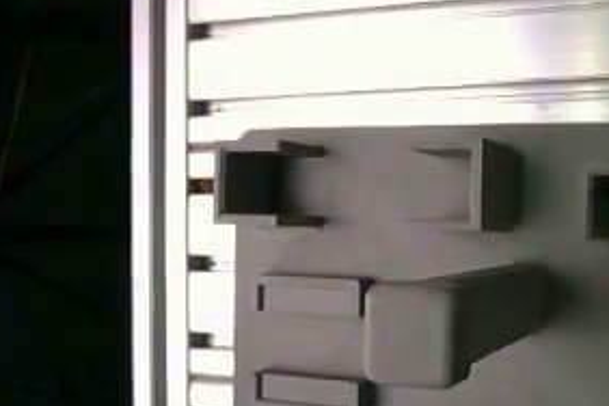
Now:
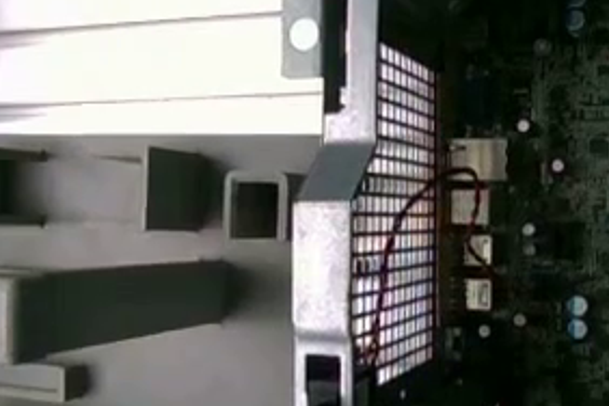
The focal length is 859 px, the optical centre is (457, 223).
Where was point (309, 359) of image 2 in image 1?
out of view
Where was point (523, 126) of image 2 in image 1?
out of view
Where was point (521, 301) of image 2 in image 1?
out of view
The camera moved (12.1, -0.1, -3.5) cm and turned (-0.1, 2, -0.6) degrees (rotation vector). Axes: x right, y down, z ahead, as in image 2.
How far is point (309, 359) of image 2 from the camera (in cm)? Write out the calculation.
In image 1: out of view, so can't triangulate
Estimated depth: about 19.9 cm
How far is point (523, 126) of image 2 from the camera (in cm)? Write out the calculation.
In image 1: out of view, so can't triangulate
Estimated depth: about 30.6 cm
